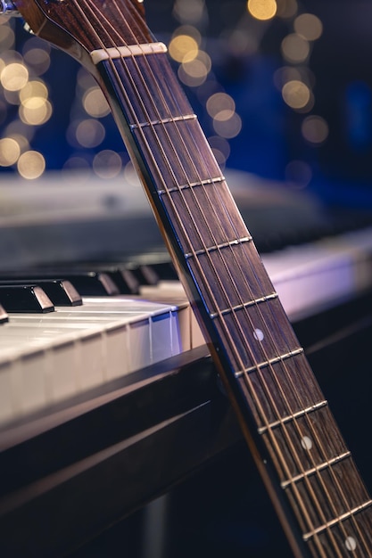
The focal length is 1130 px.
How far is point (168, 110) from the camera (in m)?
0.663
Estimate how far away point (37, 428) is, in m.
0.538
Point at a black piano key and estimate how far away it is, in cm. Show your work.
Pixel: (93, 283)
Edges: (63, 276), (119, 290)
Size in the image = √((119 - 63)² + (290 - 276)²) = 58 px
Actual size ≈ 3.5 cm
Depth = focal length × actual size / size in the image = 1130 × 3.5 / 58 = 68.2 cm
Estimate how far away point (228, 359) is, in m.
0.614
